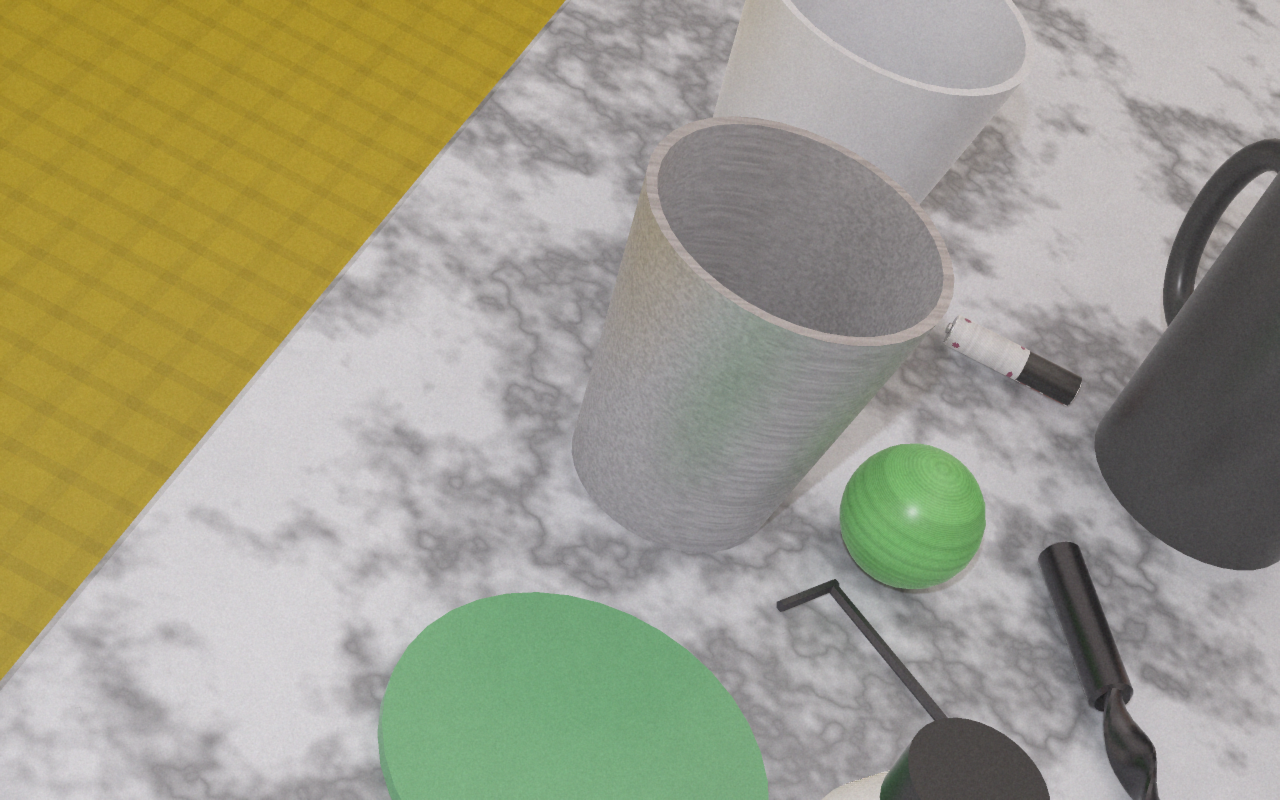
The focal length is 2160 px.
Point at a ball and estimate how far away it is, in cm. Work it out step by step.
Pixel: (912, 516)
Edge pixels: (839, 516), (985, 516)
Span in pixels = 985 - 839 = 146 px
Real span ≈ 3.9 cm
Depth = focal length * real span / span in pixels = 2160 * 3.9 / 146 = 57.7 cm
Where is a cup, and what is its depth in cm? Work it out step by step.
Pixel: (730, 371)
Edge pixels: (582, 482), (863, 158)
Span in pixels = sqrt((863 - 582)^2 + (482 - 158)^2) = 429 px
Real span ≈ 11.4 cm
Depth = focal length * real span / span in pixels = 2160 * 11.4 / 429 = 57.4 cm
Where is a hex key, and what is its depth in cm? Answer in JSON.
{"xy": [870, 636], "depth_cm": 58.0}
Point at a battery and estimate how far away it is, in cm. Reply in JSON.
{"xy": [1012, 360], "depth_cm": 67.9}
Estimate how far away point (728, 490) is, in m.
0.559
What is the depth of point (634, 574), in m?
0.569
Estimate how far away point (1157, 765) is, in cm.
58.8
